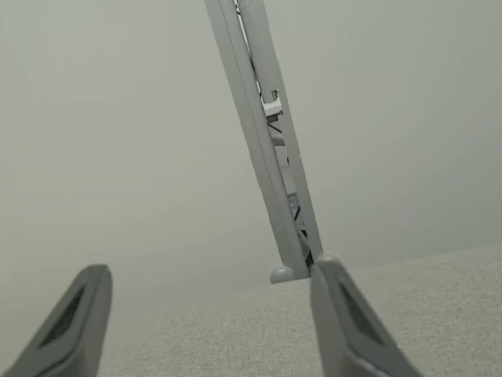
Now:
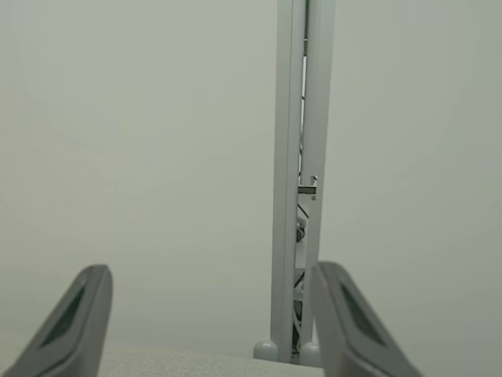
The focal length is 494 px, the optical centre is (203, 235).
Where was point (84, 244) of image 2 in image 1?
[79, 230]
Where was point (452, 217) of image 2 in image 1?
[425, 88]
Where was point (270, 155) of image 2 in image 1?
[226, 84]
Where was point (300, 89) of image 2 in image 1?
[234, 8]
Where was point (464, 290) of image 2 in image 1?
[458, 157]
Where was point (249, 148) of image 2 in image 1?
[203, 84]
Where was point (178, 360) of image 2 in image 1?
[187, 309]
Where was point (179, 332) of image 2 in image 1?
[195, 285]
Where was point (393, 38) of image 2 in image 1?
out of view
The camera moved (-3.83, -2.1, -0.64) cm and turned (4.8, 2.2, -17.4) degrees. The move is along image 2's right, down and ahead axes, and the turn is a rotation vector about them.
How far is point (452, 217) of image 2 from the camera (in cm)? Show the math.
Same point in image 1: (425, 88)
Lens distortion: small
Corrected for the turn = (425, 88) rotated by (-4.8, -2.2, 17.4) degrees = (426, 201)
Disparity in x = 426 - 452 = -26 px
Pixels from centre = 426 - 203 = 223 px
Depth = (focal length * move right - pixels from centre * move ahead) / disparity = (494 * (-3.83) - 223 * (-0.64)) / (-26) = (-1892.02 - (-142.72)) / (-26) = -1749.3 / (-26) = 67.3 cm
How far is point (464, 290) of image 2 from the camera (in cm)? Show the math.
Same point in image 1: (458, 157)
Lens distortion: small
Corrected for the turn = (458, 157) rotated by (-4.8, -2.2, 17.4) degrees = (439, 274)
Disparity in x = 439 - 464 = -25 px
Pixels from centre = 439 - 203 = 236 px
Depth = (focal length * move right - pixels from centre * move ahead) / disparity = (494 * (-3.83) - 236 * (-0.64)) / (-25) = (-1892.02 - (-151.04)) / (-25) = -1740.98 / (-25) = 69.6 cm
